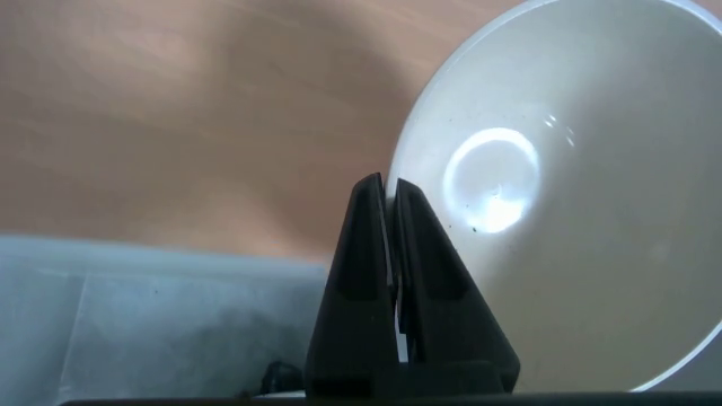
### Could you estimate how far the spot at (234, 204) is from the camera?
20.4 centimetres

### Judge whether the spot at (111, 168) lies more than 23 centimetres away from the camera.
no

### Depth to the spot at (252, 326), please.
90.1 centimetres

### Order the spot at (124, 162) and the spot at (151, 340) by distance to the camera: which is closest?
the spot at (124, 162)

